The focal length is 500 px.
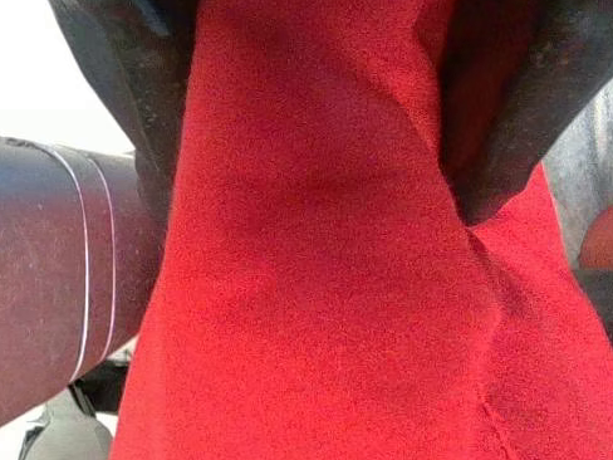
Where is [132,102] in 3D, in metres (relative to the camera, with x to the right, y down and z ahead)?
(-0.021, -0.016, 0.059)

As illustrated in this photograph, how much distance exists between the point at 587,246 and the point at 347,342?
785 mm

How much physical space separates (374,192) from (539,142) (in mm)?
24

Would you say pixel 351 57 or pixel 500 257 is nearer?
pixel 351 57

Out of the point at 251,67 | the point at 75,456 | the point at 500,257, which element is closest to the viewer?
the point at 251,67

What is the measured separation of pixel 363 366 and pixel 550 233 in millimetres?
69

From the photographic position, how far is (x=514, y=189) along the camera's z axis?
7.8 centimetres

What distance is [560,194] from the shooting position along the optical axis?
73.8cm

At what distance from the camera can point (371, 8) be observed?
64 millimetres

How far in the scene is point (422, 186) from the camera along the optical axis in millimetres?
63

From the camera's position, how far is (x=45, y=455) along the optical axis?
34.8 cm

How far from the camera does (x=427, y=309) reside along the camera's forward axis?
63 millimetres

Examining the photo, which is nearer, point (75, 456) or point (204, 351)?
point (204, 351)

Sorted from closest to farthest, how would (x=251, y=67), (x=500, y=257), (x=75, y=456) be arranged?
(x=251, y=67)
(x=500, y=257)
(x=75, y=456)

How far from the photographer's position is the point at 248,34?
0.06 meters

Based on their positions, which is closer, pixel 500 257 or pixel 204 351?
pixel 204 351

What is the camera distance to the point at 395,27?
0.07 meters

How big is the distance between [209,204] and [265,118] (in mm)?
13

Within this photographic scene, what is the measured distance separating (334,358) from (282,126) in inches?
1.13

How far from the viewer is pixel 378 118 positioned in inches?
2.51

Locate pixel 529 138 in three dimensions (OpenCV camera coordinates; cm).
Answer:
(2.9, -1.2, 6.6)

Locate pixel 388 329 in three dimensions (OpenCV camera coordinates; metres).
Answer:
(0.010, 0.012, 0.060)
